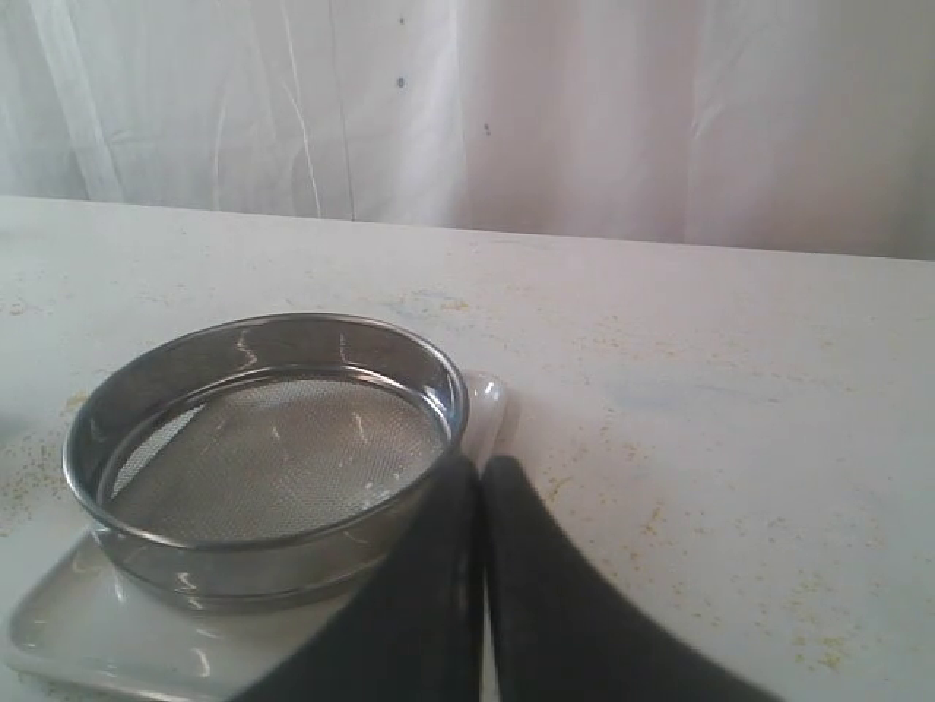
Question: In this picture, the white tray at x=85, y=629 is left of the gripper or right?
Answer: left

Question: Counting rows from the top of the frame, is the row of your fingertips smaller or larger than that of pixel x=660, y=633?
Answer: smaller

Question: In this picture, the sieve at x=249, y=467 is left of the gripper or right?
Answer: left

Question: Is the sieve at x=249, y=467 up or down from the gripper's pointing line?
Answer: down

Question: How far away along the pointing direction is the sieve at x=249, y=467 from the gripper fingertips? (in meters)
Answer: roughly 0.265 m

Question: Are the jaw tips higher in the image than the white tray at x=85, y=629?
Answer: yes

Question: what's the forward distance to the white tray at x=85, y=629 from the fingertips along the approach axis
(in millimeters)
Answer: roughly 160 mm

